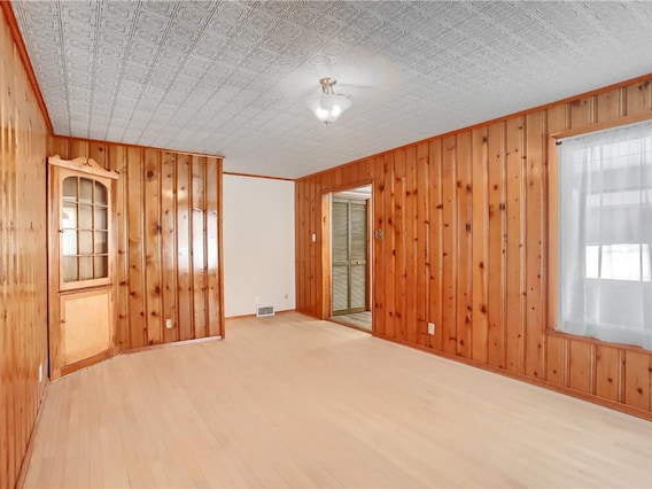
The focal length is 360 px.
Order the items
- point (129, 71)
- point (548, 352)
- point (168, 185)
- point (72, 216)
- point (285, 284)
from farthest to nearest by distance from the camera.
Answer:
point (285, 284) > point (168, 185) > point (72, 216) > point (548, 352) > point (129, 71)

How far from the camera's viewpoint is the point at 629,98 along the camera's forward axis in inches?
102

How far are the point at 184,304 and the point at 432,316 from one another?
3.11m

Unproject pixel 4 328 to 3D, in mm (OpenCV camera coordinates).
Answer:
(-1470, 386, 1689)

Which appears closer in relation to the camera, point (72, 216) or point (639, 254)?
point (639, 254)

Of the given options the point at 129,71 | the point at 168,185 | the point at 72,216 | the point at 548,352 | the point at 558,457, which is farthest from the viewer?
the point at 168,185

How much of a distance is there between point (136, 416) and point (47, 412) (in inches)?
27.6

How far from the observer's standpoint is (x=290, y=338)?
16.0 feet

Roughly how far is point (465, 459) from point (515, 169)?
248 cm

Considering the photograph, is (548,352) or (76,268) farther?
(76,268)

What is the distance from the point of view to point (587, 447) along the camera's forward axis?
7.23ft

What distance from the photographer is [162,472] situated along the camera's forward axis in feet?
6.71

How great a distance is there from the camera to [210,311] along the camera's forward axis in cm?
491

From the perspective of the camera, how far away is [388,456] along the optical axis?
7.06 feet

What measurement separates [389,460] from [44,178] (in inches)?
145

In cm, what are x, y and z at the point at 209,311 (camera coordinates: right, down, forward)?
(-156, 90, 490)

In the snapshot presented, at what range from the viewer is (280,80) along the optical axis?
102 inches

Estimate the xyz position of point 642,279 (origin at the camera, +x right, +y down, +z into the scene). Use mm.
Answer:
(2255, 250, 2519)

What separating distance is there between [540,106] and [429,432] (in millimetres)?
2789

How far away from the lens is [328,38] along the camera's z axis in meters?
2.07

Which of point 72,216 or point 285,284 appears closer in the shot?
point 72,216

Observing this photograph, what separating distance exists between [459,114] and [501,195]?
0.87m

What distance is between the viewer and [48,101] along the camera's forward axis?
3.02 meters
